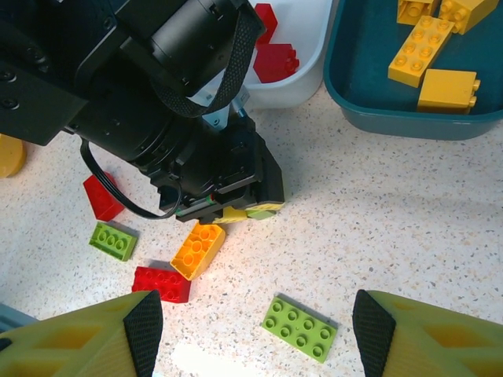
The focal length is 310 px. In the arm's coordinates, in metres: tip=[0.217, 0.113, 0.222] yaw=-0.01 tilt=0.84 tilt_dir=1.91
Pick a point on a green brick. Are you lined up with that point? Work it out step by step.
Green brick: pixel (285, 321)
Spot straight below the gripper: (337, 296)
Offset right in the image ≈ -0.048 m
Offset up in the image ≈ -0.022 m
Image right, in the arm's axes = (cos(yaw), sin(yaw)) = (cos(-0.01), sin(-0.01)) = (1.000, -0.010)
Image up, in the arm's axes = (-sin(yaw), cos(yaw)) = (0.010, 1.000)
Move = offset right × image right + offset up × image up = -0.048 × (1.000, -0.010) + (-0.022) × (0.010, 1.000) = (-0.048, -0.022) m
New position = tip + move = (0.217, 0.113) + (-0.048, -0.022) = (0.169, 0.091) m
Length of the move = √((-0.048)² + (-0.022)²) = 0.053 m
Lined up (within 0.02 m)? 0.053 ≥ 0.02, so no
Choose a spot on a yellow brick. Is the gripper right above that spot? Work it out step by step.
Yellow brick: pixel (430, 34)
Spot straight below the gripper: (337, 296)
Offset right in the image ≈ 0.112 m
Offset up in the image ≈ 0.239 m
Image right, in the arm's axes = (cos(yaw), sin(yaw)) = (cos(-0.01), sin(-0.01)) = (1.000, -0.010)
Image up, in the arm's axes = (-sin(yaw), cos(yaw)) = (0.010, 1.000)
Move = offset right × image right + offset up × image up = 0.112 × (1.000, -0.010) + 0.239 × (0.010, 1.000) = (0.114, 0.238) m
New position = tip + move = (0.217, 0.113) + (0.114, 0.238) = (0.331, 0.351) m
Length of the move = √(0.114² + 0.238²) = 0.264 m
Lined up (within 0.02 m)? 0.264 ≥ 0.02, so no
